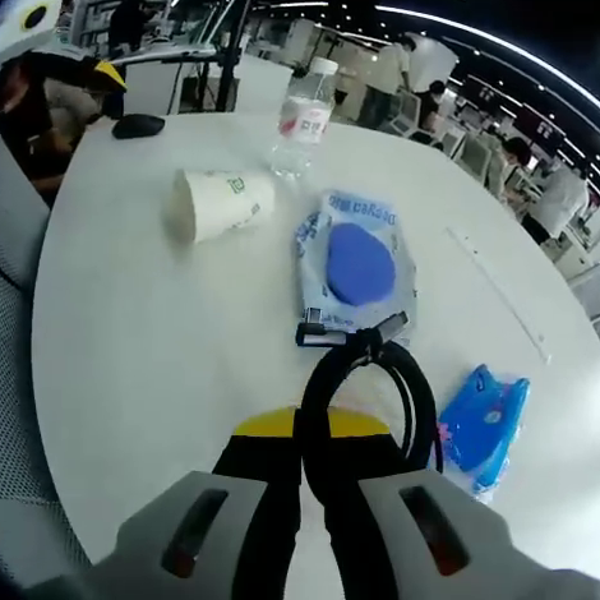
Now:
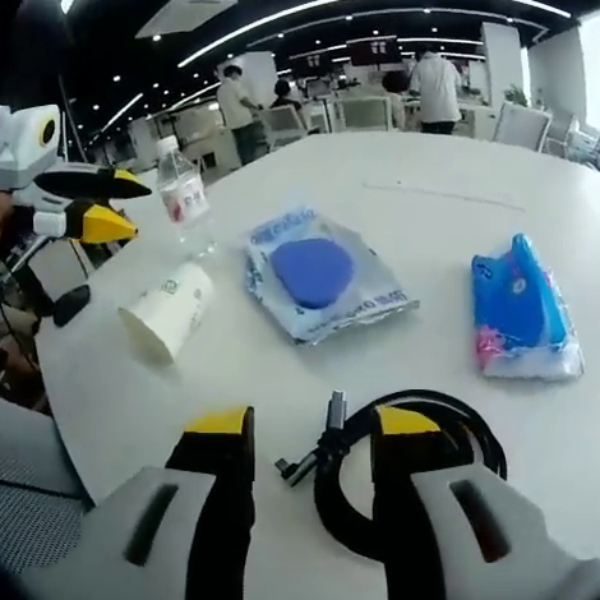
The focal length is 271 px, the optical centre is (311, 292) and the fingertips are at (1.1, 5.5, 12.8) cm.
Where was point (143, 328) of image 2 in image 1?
[188, 203]
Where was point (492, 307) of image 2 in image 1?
[461, 416]
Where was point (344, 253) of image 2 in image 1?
[392, 273]
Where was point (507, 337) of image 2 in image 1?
[453, 446]
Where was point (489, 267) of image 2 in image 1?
[485, 383]
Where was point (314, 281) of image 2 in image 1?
[353, 276]
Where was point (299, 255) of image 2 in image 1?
[357, 244]
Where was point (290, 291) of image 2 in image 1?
[328, 268]
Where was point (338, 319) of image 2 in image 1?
[350, 325]
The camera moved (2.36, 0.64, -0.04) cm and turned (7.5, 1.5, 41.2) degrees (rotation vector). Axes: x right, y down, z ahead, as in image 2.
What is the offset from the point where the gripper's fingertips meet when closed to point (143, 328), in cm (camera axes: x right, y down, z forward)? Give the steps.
In image 1: (188, 203)
Lens distortion: too large to triangulate
Depth by eye ≈ 19.3 cm
Right of the camera ≈ -14.0 cm
Down from the camera ≈ 3.0 cm
From the fingertips = (right, down, depth) − fingertips = (-14.0, 3.0, 19.3) − (1.1, 5.5, 12.8) = (-15.1, -2.5, 6.5) cm
Would the fingertips close on that exact spot? no
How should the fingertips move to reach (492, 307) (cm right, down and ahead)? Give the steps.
In image 1: (461, 416)
Lens distortion: too large to triangulate
Depth by eye ≈ 18.8 cm
Right of the camera ≈ 14.9 cm
Down from the camera ≈ 1.2 cm
From the fingertips = (right, down, depth) − fingertips = (14.9, 1.2, 18.8) − (1.1, 5.5, 12.8) = (13.8, -4.3, 6.0) cm
Would the fingertips close on that exact spot? no
